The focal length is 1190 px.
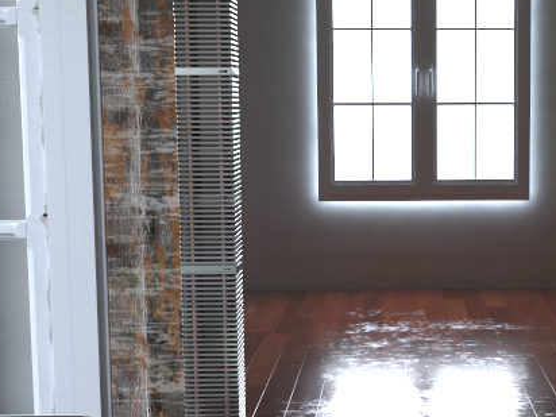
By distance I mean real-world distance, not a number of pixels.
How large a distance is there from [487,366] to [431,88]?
295 centimetres

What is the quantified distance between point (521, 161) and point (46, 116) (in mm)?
6664

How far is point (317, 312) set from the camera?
8137 millimetres

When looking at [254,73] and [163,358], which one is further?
[254,73]

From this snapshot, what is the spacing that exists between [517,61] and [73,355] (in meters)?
6.70

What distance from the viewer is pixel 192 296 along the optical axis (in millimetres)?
2480

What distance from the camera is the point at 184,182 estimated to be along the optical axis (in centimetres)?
248

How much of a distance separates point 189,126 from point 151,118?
0.30 ft

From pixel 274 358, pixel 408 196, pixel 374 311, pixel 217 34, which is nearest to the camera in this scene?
pixel 217 34

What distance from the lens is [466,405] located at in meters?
5.54

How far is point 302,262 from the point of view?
912cm

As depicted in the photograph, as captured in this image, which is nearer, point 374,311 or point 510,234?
point 374,311

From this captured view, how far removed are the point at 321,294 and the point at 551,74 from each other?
2.38 meters

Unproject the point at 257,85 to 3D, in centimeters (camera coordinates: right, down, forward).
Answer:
(-15, -91, 903)

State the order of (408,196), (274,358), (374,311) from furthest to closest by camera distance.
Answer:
(408,196), (374,311), (274,358)

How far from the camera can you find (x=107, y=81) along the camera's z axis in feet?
8.15

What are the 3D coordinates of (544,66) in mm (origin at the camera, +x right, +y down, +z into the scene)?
(1989, -1064, 8810)

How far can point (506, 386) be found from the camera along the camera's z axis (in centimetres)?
588

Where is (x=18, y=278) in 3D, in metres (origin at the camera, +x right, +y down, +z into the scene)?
(-0.61, 0.17, 2.91)

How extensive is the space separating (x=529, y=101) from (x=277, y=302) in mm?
2377

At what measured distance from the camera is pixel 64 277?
2.53 meters

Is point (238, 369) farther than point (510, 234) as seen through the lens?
No

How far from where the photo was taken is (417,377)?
6.15 m
